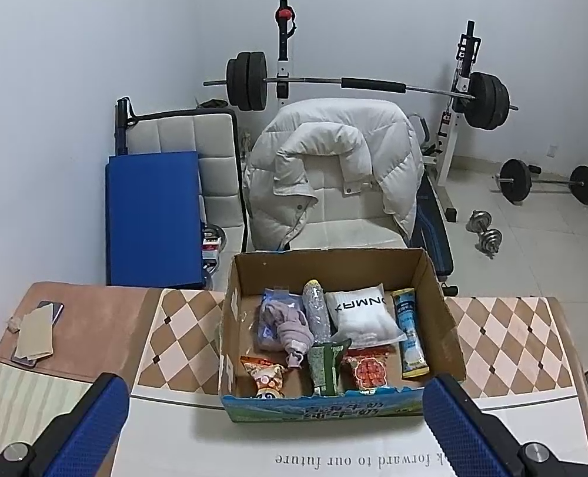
Relative to the camera, the open cardboard box near (446, 318) sits at a depth of 49.8 cm.
The barbell rack near (366, 86) appears at a camera distance of 167.3 cm.
The card near (36, 332) sits 55.6 cm from the camera.
From the camera's viewpoint, the farther of the white jacket near (341, 138) and the green pack near (327, 368) is the white jacket.
The segment joining the barbell rack near (366, 86) and the card near (36, 332) has a length of 170.2 cm.
Of the blue mat near (154, 218) and the spot at pixel (25, 51), nearest the camera position is the spot at pixel (25, 51).
